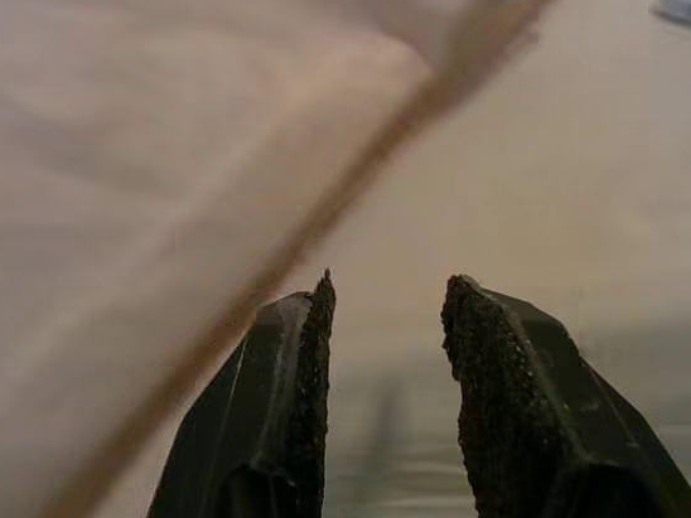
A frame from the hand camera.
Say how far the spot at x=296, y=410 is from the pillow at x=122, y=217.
0.166 m
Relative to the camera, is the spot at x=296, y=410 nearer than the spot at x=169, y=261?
yes
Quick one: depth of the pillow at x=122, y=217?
0.205 m
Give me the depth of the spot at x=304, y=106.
0.231 m
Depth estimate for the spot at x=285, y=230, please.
0.197 m
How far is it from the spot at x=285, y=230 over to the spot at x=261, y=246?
0.011 m
